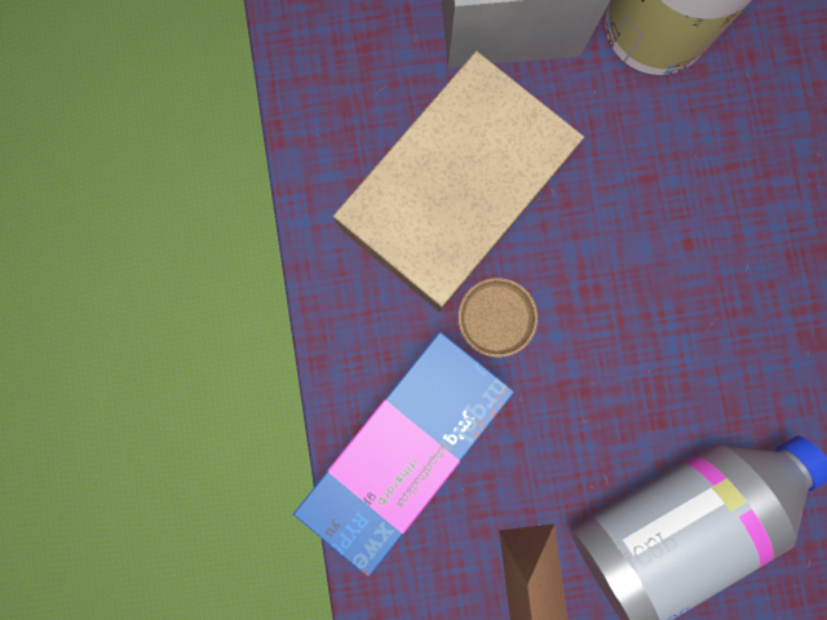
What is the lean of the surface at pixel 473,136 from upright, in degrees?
90
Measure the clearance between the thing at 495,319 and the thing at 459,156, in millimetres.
6
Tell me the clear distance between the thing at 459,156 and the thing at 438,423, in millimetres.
17
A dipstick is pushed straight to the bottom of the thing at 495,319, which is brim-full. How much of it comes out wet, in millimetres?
8
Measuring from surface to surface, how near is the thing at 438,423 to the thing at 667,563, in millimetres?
84
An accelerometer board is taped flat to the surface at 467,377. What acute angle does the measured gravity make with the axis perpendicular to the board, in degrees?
0
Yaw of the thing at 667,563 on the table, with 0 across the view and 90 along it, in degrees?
29
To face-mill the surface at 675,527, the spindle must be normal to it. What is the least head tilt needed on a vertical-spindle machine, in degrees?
32
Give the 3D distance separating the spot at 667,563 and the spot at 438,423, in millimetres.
147
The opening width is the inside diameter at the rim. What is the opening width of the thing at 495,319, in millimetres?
49
